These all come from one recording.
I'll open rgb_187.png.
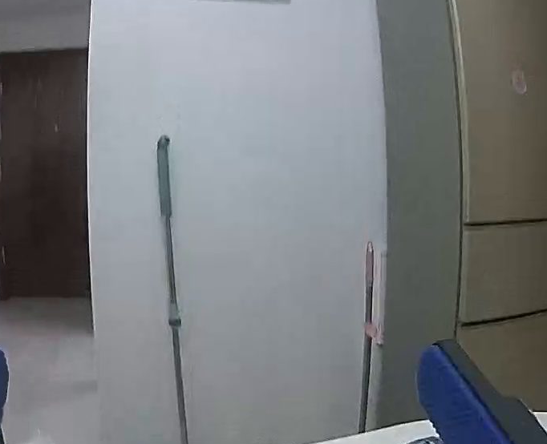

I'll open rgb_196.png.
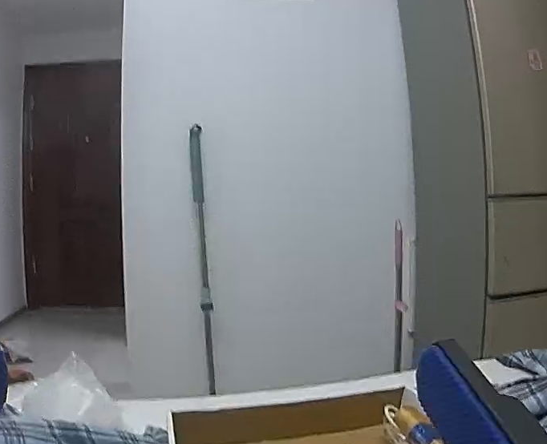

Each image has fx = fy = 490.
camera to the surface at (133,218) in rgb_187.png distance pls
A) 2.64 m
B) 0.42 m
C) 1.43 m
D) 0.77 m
C
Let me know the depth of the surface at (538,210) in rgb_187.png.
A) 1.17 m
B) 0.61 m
A
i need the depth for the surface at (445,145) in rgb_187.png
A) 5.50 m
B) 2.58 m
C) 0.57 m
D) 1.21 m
D
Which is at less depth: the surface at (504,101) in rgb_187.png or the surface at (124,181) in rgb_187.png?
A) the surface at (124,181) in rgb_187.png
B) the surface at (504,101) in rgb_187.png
B
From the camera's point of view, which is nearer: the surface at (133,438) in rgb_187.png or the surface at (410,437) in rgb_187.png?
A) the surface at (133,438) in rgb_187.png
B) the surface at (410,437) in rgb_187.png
B
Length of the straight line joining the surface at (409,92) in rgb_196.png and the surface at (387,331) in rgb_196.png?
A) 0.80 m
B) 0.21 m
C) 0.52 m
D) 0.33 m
A
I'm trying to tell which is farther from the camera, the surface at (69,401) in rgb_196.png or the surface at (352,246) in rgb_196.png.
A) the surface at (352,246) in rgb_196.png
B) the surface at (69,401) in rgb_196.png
A
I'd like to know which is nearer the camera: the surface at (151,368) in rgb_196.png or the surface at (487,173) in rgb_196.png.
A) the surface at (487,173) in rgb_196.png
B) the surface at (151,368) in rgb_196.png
A
